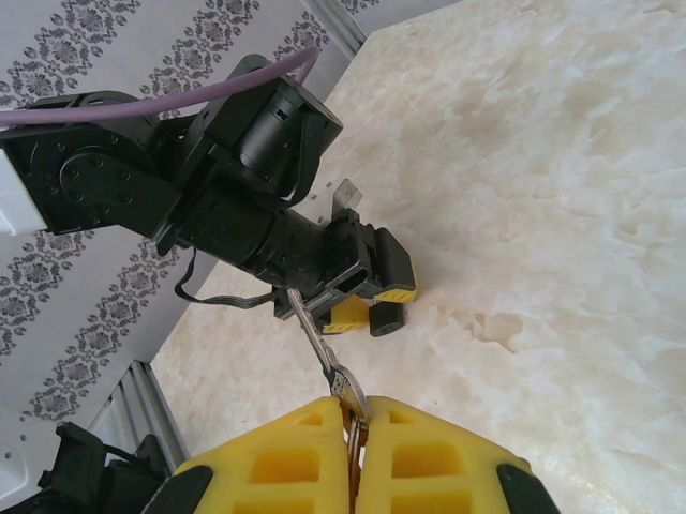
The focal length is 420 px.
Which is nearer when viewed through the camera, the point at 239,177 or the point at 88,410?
the point at 239,177

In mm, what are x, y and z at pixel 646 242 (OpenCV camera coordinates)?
(195, -12, 268)

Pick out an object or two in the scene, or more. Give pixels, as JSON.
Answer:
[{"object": "slim silver key", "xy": [318, 341]}]

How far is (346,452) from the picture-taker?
7.1 cm

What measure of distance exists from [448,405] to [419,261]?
13.9 centimetres

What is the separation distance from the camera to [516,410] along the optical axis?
270mm

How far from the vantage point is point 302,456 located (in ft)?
0.231

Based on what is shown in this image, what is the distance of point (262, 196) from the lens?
0.885 feet

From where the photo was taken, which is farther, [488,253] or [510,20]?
[510,20]

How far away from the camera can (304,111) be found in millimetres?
237

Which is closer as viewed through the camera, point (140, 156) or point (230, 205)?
point (140, 156)

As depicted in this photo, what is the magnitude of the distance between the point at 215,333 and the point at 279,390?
7.54 inches

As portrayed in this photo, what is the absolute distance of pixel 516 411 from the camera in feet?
0.885

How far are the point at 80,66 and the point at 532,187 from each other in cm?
64.3

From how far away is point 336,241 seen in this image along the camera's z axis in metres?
0.319

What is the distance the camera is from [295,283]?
0.306 meters

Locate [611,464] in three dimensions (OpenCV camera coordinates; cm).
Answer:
(14.4, 10.9, 22.3)

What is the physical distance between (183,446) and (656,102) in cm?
57.9
